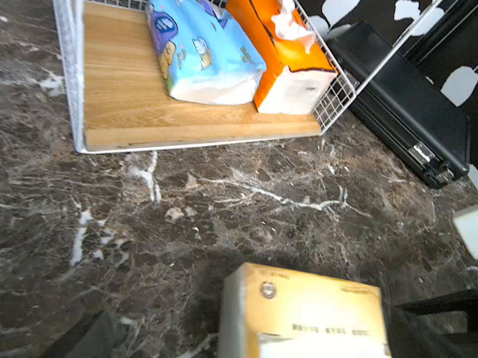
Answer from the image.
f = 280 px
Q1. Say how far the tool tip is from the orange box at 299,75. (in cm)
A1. 27.1 cm

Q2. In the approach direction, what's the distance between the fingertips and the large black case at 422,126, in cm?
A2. 35.4 cm

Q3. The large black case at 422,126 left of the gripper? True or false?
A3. False

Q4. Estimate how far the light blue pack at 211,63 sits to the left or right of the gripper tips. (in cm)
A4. 4.4 cm to the left

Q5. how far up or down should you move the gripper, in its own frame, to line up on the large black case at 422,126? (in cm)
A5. 5.1 cm down

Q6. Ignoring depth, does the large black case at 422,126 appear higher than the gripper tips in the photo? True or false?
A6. True

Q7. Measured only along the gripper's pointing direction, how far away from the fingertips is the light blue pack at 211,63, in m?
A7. 0.235 m

